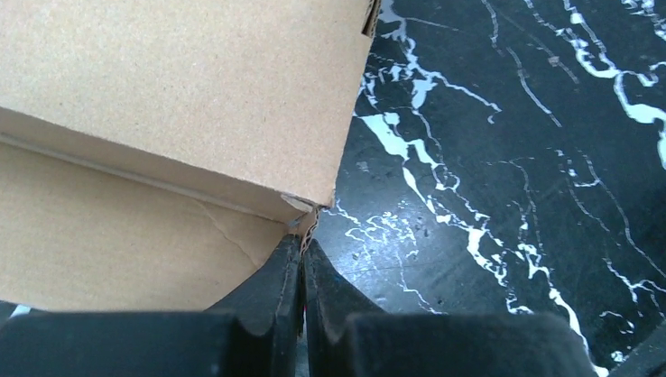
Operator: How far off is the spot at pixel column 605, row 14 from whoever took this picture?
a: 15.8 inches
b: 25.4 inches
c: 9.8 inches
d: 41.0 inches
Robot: c: 9.8 inches
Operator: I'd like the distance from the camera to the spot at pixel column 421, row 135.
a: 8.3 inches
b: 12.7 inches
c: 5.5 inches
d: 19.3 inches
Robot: a: 8.3 inches
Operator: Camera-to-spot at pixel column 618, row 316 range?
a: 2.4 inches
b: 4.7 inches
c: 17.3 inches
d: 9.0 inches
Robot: d: 9.0 inches
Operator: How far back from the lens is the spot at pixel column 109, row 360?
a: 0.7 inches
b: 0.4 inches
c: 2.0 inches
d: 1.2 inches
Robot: d: 1.2 inches
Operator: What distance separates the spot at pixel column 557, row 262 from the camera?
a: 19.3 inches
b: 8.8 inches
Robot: b: 8.8 inches
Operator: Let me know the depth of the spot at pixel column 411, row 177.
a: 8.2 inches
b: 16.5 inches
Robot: a: 8.2 inches
